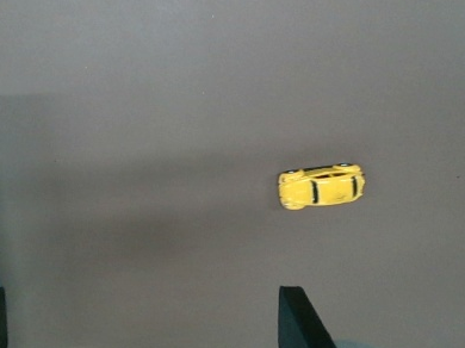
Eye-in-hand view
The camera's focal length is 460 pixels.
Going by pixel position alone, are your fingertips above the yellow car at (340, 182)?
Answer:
No
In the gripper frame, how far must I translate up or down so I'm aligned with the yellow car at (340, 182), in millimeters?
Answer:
Down: 39 mm
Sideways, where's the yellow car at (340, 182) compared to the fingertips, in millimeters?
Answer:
Right: 197 mm
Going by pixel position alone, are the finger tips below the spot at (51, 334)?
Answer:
No
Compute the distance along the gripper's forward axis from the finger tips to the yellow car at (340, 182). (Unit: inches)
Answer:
~13.8 in
